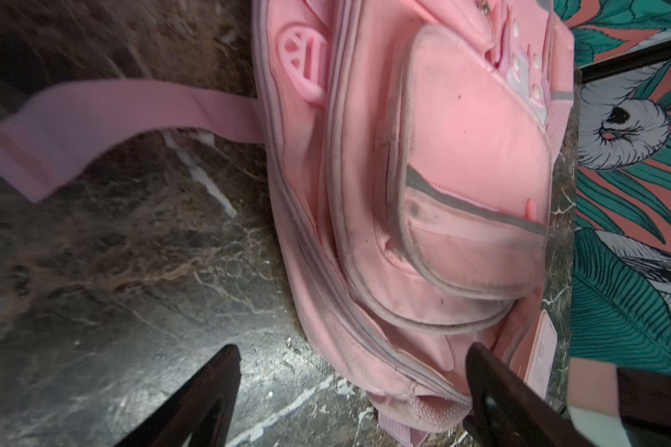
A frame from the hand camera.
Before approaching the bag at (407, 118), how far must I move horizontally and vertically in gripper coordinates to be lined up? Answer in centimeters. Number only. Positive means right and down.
3.1, -6.8
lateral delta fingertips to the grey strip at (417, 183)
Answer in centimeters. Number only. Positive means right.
3.8
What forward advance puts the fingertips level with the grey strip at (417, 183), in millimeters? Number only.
70
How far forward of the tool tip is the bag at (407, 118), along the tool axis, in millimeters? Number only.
76
